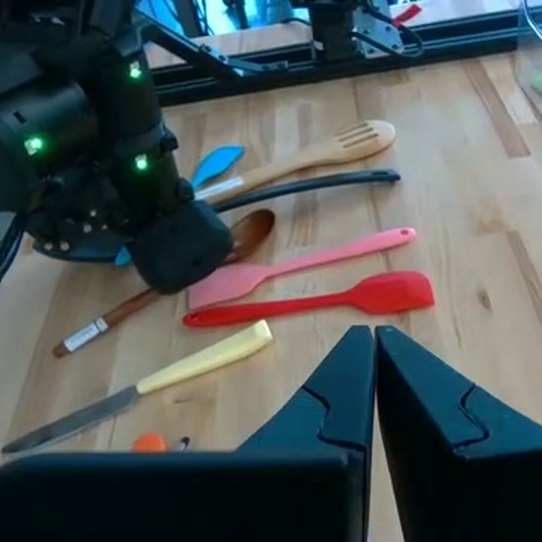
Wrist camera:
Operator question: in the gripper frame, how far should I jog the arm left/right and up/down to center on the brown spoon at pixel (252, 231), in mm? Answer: The sideways and vertical offset from the gripper's axis to the brown spoon at pixel (252, 231) is 89 mm left and 74 mm down.
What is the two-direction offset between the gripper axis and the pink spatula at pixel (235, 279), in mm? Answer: To line the gripper up with the pink spatula at pixel (235, 279) in its own frame, it should move 99 mm left and 105 mm down.
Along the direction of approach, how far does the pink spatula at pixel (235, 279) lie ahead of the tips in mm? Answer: The axial distance from the jaws to the pink spatula at pixel (235, 279) is 307 mm.
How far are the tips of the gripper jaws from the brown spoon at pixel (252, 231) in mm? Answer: The distance separating the brown spoon at pixel (252, 231) from the fingertips is 369 mm.
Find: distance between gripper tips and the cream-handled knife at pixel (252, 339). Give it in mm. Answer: Measured at the fingertips, my distance to the cream-handled knife at pixel (252, 339) is 287 mm.
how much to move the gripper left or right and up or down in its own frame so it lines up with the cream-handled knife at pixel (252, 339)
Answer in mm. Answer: The in-plane displacement from the gripper axis to the cream-handled knife at pixel (252, 339) amounts to 76 mm left and 131 mm down.
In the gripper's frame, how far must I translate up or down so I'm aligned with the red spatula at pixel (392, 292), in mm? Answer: In the gripper's own frame, the vertical correction needed to align with the red spatula at pixel (392, 292) is 104 mm down.
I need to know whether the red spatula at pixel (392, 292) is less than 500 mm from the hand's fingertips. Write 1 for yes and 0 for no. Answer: 1
